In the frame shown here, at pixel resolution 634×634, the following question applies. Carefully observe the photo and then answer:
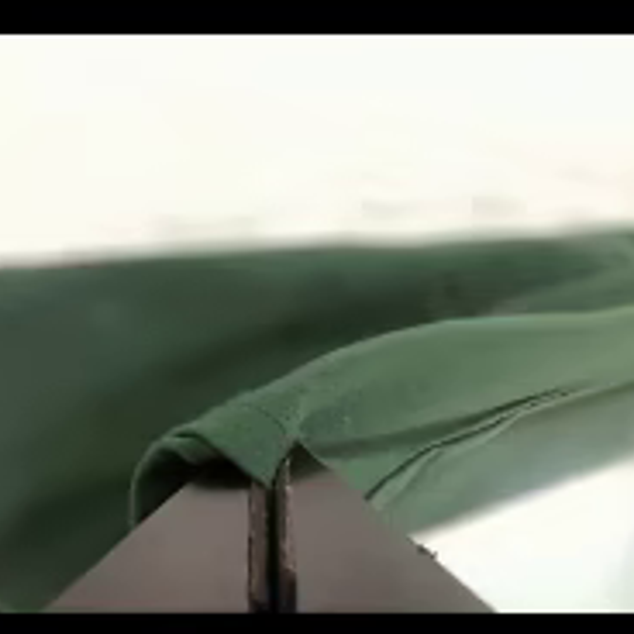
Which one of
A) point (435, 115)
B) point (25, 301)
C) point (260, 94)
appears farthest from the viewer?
point (435, 115)

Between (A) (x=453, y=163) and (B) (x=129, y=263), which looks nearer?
(B) (x=129, y=263)

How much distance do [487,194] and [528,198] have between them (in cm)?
3.4

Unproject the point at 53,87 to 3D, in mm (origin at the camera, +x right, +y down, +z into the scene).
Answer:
(-68, -59, 212)

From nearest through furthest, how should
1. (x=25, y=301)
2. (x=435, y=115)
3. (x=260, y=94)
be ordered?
1. (x=25, y=301)
2. (x=260, y=94)
3. (x=435, y=115)

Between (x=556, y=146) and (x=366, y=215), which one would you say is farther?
(x=556, y=146)

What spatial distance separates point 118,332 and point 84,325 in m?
0.01

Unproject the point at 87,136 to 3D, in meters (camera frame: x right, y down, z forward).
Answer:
(-0.061, -0.049, 0.220)

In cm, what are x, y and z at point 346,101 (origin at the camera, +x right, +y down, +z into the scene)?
(1.0, -7.5, 29.0)

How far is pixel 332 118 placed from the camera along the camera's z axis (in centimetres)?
28.6

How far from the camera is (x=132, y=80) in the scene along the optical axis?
0.23m

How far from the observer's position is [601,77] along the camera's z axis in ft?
1.37

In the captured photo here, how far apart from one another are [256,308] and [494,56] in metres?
0.17

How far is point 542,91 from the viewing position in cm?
38.1

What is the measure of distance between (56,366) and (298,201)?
0.340ft

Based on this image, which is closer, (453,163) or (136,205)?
(136,205)

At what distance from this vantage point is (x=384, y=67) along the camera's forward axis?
0.30 metres

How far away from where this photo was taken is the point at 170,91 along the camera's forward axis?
0.779 feet

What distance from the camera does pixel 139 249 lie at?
0.24 metres

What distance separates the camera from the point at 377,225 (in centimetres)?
31.1

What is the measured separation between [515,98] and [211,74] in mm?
168

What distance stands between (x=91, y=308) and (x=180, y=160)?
53mm

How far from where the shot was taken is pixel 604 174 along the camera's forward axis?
1.427 ft
